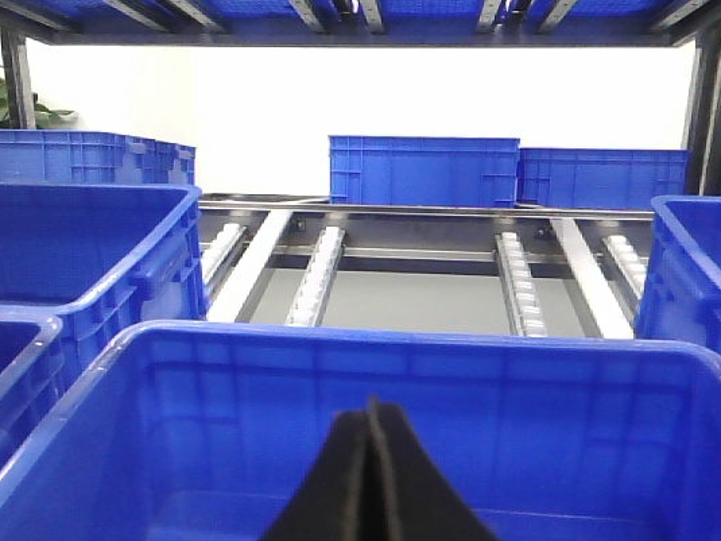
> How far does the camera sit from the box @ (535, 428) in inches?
19.2 in.
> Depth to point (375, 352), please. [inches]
18.7 in.
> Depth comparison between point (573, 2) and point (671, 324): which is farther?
Point (573, 2).
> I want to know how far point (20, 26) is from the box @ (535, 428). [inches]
74.9 in.
